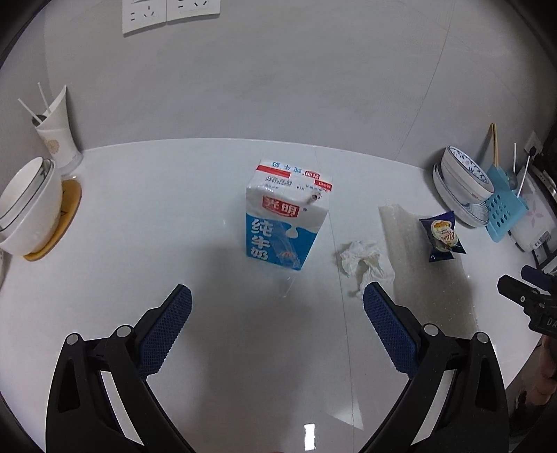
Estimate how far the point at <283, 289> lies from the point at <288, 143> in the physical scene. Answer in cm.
27.9
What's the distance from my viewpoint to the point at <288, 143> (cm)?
38.5
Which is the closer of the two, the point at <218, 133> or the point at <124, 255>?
point at <124, 255>
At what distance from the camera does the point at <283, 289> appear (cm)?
22.1
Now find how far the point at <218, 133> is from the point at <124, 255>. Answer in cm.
26.9
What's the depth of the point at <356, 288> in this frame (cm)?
22.9
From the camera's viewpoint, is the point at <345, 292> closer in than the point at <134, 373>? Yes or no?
No
